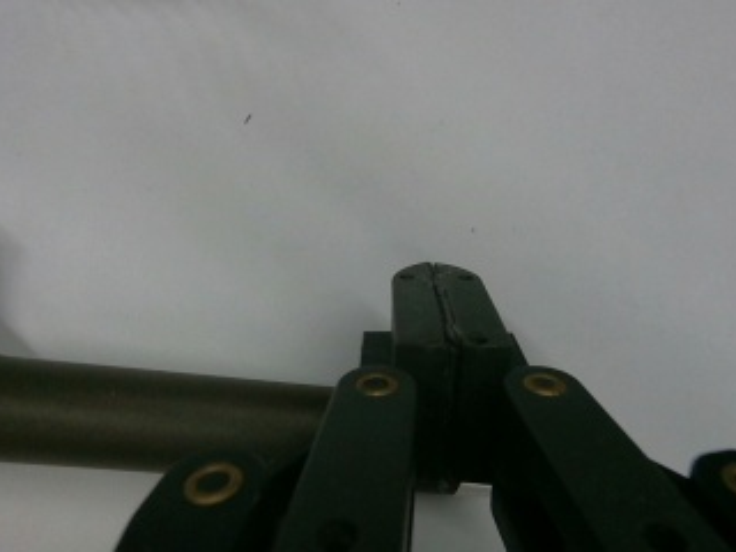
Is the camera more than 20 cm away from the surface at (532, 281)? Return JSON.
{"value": false}

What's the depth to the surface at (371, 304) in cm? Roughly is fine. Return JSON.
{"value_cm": 12}

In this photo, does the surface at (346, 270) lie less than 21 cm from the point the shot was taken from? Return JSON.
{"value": true}

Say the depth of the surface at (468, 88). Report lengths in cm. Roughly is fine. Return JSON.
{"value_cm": 15}

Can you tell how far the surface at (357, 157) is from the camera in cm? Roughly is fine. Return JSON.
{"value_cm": 13}

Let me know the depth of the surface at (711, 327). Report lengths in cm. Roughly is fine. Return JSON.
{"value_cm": 13}

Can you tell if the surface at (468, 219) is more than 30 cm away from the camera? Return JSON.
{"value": false}

